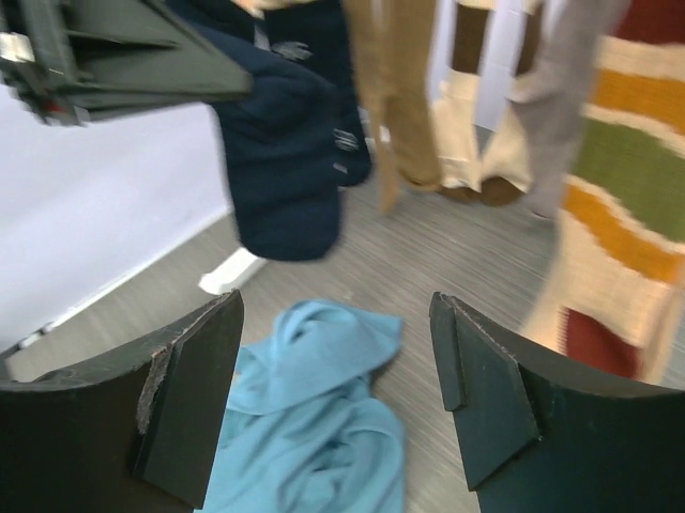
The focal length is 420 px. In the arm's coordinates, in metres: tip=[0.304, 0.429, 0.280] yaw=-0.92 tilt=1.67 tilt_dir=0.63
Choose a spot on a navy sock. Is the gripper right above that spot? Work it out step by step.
Navy sock: at (279, 144)
Spot straight below the gripper: (387, 495)
Gap right in the picture ≈ -0.036 m
Gap up in the picture ≈ 0.128 m
Picture right, in the arm's axes = (cos(yaw), sin(yaw)) = (cos(-0.92), sin(-0.92)) = (0.606, -0.796)
Picture up, in the arm's axes = (-sin(yaw), cos(yaw)) = (0.796, 0.606)
Move = gap right * picture right + gap up * picture up = -0.036 * (0.606, -0.796) + 0.128 * (0.796, 0.606) = (0.080, 0.106) m
Goal = tip + move = (0.304, 0.429) + (0.080, 0.106) = (0.384, 0.535) m
Length of the move = sqrt(0.080^2 + 0.106^2) = 0.133 m
Lined up (within 0.02 m)? 0.133 >= 0.02, so no
